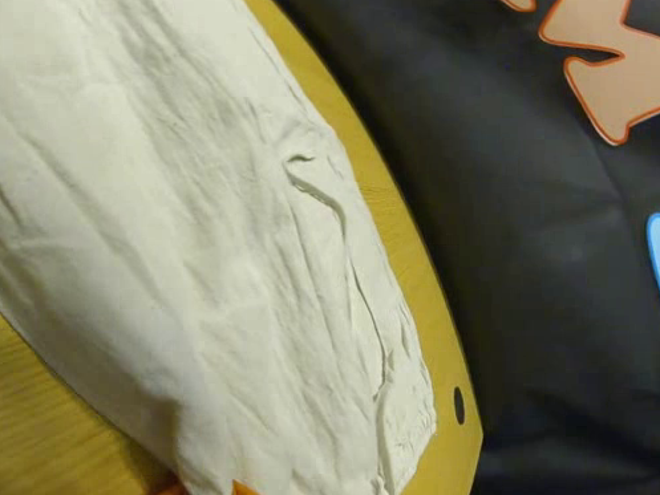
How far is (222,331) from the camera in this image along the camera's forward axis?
0.527 ft

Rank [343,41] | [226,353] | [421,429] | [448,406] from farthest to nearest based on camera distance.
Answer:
[343,41] > [448,406] > [421,429] > [226,353]

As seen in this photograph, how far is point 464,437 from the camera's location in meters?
0.550

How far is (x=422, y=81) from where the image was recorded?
2.096 feet

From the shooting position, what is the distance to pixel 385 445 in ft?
0.808

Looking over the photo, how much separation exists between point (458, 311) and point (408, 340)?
34.5 centimetres

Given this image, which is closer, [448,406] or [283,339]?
[283,339]

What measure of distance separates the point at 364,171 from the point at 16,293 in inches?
18.92

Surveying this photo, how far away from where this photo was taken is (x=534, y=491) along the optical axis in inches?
24.92

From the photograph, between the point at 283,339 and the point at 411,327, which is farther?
the point at 411,327

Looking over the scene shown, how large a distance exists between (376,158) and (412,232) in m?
0.138

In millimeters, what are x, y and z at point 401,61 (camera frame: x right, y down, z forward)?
(140, -350, 649)

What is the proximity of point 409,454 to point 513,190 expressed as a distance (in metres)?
0.477

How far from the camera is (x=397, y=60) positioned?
2.137 ft

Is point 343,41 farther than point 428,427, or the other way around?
point 343,41

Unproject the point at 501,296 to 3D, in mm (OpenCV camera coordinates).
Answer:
(280, 77, 646)

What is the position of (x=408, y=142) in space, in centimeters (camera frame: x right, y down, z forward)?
(13.5, -19.3, 67.4)

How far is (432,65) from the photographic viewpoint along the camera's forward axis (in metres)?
0.630

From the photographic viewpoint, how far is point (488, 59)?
595 mm

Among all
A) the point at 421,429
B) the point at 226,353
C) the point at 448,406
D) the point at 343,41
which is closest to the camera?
the point at 226,353

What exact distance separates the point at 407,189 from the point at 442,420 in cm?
40.6

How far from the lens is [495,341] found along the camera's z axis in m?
0.662

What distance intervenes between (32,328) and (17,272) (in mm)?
20
